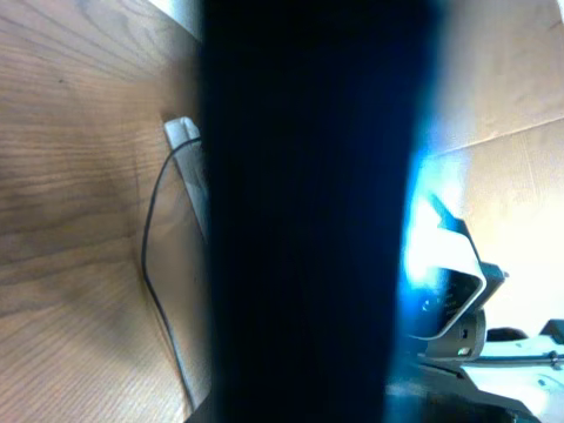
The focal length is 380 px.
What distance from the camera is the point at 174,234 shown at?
0.48m

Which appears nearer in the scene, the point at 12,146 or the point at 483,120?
the point at 12,146

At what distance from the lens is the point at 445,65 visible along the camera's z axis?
0.87 metres

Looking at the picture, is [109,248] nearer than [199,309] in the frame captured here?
Yes

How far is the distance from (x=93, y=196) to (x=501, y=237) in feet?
3.00

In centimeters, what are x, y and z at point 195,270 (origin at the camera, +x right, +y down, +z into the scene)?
(-11.5, 7.9, 51.5)

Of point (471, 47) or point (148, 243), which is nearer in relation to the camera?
point (148, 243)

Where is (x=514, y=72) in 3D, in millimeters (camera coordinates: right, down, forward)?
(527, -316, 848)

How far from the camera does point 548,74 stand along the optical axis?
836 millimetres

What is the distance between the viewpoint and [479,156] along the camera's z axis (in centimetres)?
89.6

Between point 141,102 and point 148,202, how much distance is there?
0.478 ft

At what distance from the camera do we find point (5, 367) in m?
0.22

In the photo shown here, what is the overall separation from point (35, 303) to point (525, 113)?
0.99m

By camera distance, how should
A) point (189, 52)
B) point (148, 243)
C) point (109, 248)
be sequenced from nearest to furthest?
point (109, 248) → point (148, 243) → point (189, 52)

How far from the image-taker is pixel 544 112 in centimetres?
85.2

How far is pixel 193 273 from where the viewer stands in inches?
19.88

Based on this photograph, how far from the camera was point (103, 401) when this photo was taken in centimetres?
28.5

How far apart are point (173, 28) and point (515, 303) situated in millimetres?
1004

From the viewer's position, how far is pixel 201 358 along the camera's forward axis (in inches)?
18.01

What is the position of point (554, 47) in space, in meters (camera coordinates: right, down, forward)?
(0.603, -0.363, 0.824)

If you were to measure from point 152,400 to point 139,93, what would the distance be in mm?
363

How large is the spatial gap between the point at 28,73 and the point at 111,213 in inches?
5.17

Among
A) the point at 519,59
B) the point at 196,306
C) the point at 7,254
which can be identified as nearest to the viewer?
the point at 7,254
